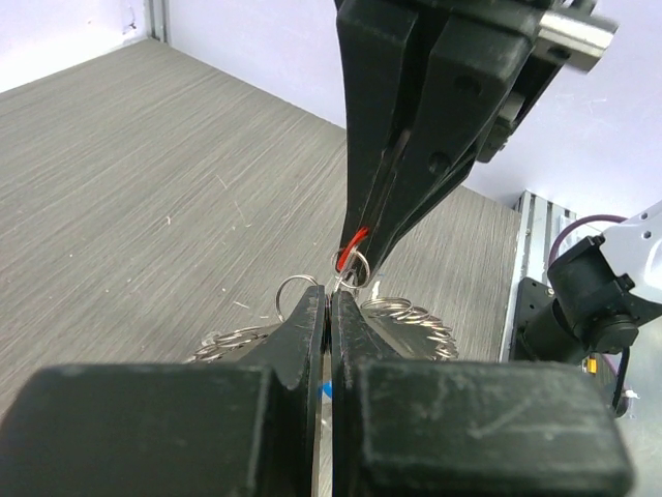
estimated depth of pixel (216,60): 75.1 cm
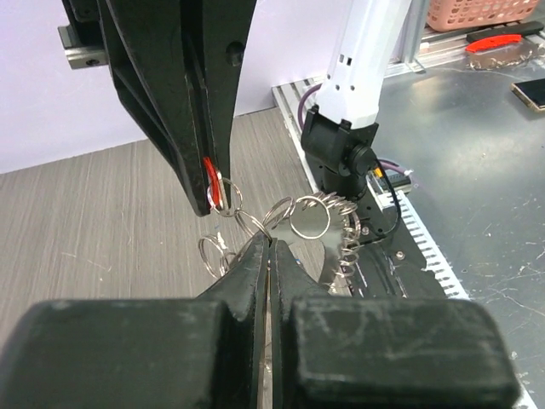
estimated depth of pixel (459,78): 65.0 cm
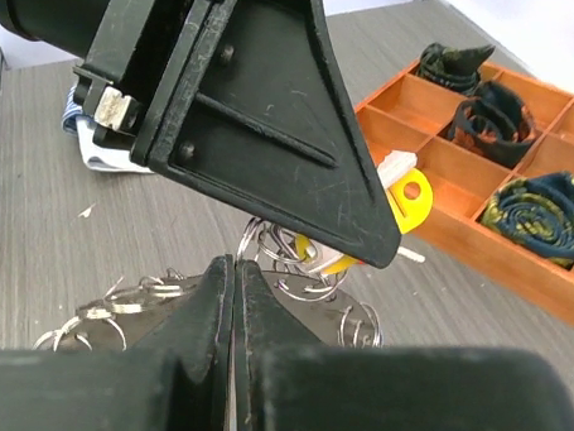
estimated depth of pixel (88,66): 11.7 cm
